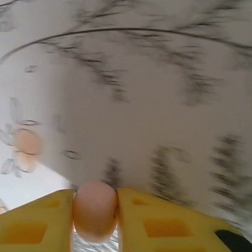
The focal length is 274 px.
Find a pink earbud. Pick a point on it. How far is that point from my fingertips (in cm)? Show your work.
Where the fingertips would meet: at (95, 201), depth: about 9.3 cm
Pink earbud: at (95, 206), depth: about 8.3 cm
Forward = object depth - fingertip depth = 8.3 - 9.3 = -1.0 cm
Right of the fingertips: about 0.0 cm
Down from the fingertips: about -0.2 cm
Total distance = sqrt(forward^2 + right^2 + down^2) = sqrt((-1.0)^2 + 0.0^2 + (-0.2)^2) = 1.0 cm
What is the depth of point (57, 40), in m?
0.091
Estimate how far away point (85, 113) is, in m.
0.094
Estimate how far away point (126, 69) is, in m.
0.084
